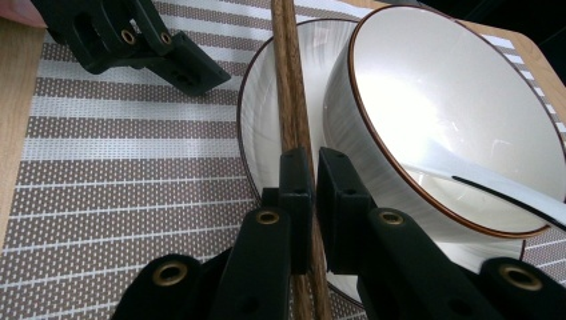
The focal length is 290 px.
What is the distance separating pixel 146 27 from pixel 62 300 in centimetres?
10.9

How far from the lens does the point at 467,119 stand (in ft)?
0.512

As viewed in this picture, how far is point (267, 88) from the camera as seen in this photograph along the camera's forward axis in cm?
15.9

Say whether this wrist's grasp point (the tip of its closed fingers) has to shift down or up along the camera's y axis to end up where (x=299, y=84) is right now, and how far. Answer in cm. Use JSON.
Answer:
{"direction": "up", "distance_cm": 4.4}

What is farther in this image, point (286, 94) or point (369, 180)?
point (286, 94)

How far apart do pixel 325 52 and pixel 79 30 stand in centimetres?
13.6

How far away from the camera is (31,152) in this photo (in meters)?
0.126

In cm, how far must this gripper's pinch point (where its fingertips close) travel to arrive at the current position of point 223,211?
5.2

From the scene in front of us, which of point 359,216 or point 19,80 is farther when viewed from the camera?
point 19,80

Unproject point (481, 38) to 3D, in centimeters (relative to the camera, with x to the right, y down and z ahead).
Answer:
(10.3, -6.4, 14.9)

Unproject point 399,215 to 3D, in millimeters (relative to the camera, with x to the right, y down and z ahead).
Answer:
(30, 14, 72)

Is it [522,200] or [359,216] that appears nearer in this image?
[359,216]

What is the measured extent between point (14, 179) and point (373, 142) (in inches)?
5.71

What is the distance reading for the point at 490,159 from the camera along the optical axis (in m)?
0.147

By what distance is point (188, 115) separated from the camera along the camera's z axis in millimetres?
159

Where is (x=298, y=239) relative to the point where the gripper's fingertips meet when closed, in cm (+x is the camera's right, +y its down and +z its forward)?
(-0.5, 1.3, -3.4)

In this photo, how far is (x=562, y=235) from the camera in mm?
224

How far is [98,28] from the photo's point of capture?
0.094 m

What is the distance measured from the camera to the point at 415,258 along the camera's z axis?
0.190 ft

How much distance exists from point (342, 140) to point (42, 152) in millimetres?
130

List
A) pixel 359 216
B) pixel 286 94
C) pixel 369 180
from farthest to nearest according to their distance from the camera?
pixel 286 94, pixel 369 180, pixel 359 216

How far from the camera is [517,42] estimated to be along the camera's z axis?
13.84 inches

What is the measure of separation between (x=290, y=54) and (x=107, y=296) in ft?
0.449

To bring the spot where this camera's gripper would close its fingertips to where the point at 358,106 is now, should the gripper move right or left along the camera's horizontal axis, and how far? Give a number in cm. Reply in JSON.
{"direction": "right", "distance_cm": 1.8}

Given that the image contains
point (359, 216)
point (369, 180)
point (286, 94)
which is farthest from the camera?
point (286, 94)

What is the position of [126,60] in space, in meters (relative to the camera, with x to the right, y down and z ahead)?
(-0.057, -0.037, 0.105)
